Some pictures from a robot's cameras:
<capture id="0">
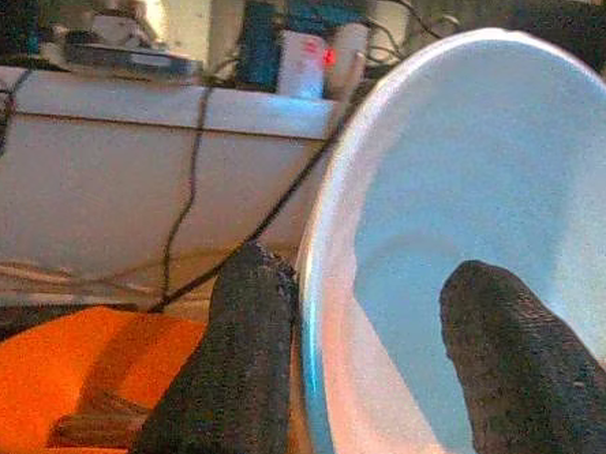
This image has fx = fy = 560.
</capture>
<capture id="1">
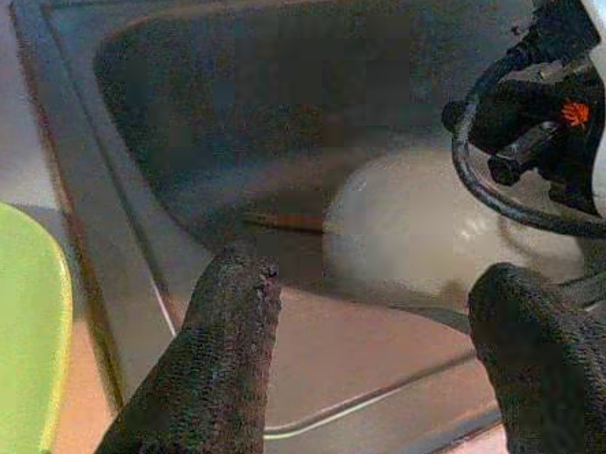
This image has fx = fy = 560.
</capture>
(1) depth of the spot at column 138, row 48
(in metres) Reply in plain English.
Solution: Relative to the camera, the spot at column 138, row 48 sits at a depth of 0.398 metres.
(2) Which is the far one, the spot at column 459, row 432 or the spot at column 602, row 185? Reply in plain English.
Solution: Checking the spot at column 459, row 432 against the spot at column 602, row 185, the farther from the camera turns out to be the spot at column 602, row 185.
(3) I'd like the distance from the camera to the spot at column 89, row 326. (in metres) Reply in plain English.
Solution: The spot at column 89, row 326 is at a depth of 0.180 metres.
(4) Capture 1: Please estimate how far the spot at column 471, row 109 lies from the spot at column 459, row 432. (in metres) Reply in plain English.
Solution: The actual distance between the spot at column 471, row 109 and the spot at column 459, row 432 is close to 0.125 metres.
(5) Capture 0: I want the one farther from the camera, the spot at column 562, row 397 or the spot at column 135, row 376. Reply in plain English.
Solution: Out of the spot at column 562, row 397 and the spot at column 135, row 376, the one further from the camera is the spot at column 135, row 376.
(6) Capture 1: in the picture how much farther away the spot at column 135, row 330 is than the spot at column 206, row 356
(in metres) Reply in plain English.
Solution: The additional distance from the camera to the spot at column 135, row 330, beyond the spot at column 206, row 356, is 0.105 metres.
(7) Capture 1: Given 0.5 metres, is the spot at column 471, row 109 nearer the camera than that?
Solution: Yes
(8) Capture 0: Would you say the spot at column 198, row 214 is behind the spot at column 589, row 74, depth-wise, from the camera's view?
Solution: Yes
